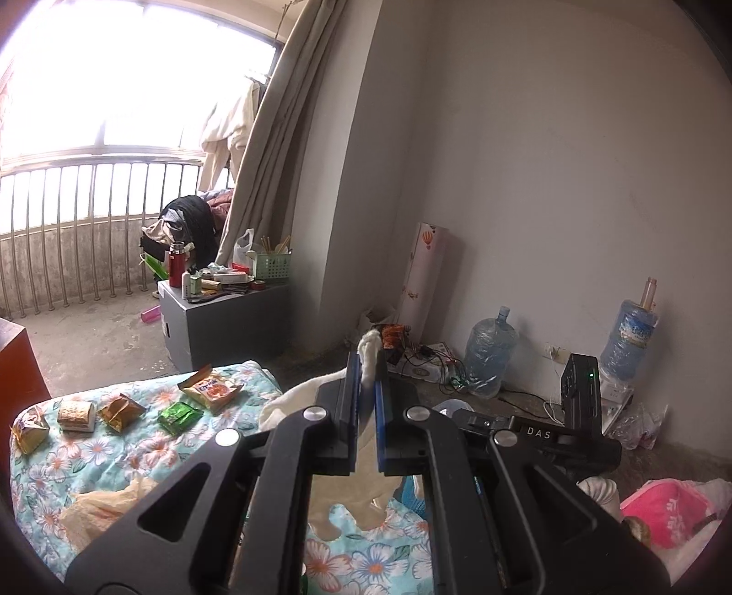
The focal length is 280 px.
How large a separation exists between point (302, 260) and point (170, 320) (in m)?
0.74

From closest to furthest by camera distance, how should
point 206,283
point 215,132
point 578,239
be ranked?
point 206,283
point 578,239
point 215,132

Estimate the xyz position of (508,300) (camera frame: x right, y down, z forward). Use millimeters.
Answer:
(812, 51, 1493)

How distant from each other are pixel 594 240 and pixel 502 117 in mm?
892

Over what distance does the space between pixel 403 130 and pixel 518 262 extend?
1042mm

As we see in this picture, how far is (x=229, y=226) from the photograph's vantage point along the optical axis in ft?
4.12

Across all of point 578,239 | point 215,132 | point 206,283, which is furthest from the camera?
point 215,132

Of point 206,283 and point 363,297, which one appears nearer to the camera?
point 206,283

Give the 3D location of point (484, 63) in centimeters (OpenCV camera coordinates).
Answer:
(75.1, -147.3, 125.3)

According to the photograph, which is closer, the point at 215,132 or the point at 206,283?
the point at 206,283

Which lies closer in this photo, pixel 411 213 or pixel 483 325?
pixel 483 325

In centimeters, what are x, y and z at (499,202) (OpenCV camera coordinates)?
(75.5, -50.8, 143.3)

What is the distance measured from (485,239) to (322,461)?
1.64 meters

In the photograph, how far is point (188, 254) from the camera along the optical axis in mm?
1231

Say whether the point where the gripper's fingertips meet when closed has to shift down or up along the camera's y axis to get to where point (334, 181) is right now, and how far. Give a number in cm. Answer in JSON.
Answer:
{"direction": "up", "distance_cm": 55.9}

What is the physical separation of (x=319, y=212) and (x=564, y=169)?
1.39 metres

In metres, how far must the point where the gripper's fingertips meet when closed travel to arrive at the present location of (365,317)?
1.62

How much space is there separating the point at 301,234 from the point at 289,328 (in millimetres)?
543

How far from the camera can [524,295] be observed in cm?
143.8

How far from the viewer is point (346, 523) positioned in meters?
0.27

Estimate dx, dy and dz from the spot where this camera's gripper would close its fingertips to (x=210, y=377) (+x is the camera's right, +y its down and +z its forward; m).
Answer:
(-0.301, 0.131, 0.329)

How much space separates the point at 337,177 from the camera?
4.106 ft

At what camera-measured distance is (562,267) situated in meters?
1.30

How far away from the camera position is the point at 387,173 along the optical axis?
1.54 m

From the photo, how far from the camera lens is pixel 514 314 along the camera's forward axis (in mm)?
1480

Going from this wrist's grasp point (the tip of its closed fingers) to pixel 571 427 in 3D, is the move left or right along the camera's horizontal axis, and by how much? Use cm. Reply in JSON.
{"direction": "right", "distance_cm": 18.8}

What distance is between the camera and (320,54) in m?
1.11
